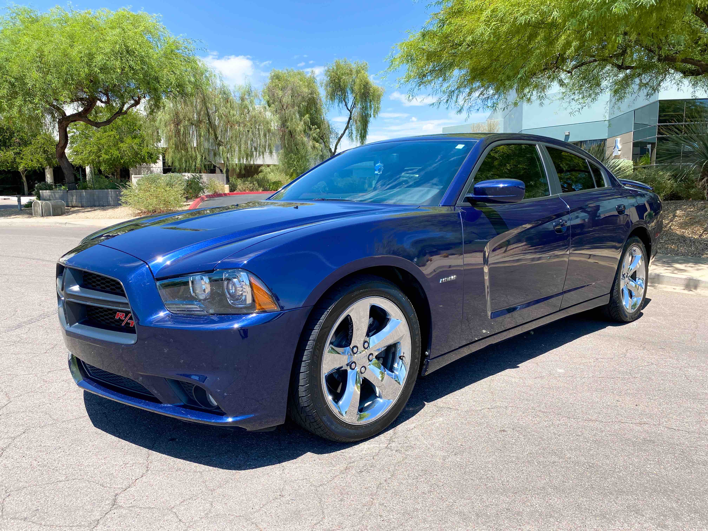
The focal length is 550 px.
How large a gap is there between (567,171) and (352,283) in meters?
2.61

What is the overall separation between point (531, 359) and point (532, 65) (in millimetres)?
7695

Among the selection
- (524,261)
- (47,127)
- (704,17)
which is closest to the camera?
(524,261)

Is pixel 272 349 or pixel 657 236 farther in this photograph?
pixel 657 236

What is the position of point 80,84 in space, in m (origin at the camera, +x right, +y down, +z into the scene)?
(-11.01, -7.27, 22.11)

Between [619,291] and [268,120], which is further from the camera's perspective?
[268,120]

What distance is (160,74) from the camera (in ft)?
73.3

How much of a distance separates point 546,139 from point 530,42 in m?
6.70

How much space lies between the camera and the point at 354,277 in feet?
9.16

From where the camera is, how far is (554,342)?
15.3 feet

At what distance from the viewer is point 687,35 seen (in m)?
9.83

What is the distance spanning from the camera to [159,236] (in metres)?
2.88

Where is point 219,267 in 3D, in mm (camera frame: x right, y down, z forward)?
(-593, 9, 2416)

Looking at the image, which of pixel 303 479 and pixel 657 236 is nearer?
pixel 303 479

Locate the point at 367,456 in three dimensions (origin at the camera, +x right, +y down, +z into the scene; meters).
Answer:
(0.07, 0.95, 2.75)

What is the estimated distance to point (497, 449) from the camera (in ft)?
9.18

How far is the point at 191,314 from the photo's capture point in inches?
95.0

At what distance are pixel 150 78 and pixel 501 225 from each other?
72.4ft

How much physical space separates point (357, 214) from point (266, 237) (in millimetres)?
644

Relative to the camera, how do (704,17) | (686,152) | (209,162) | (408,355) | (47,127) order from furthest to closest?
1. (209,162)
2. (47,127)
3. (686,152)
4. (704,17)
5. (408,355)

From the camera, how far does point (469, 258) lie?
10.8 feet

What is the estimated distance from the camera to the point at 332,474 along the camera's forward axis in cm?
256

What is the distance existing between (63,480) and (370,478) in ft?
4.57
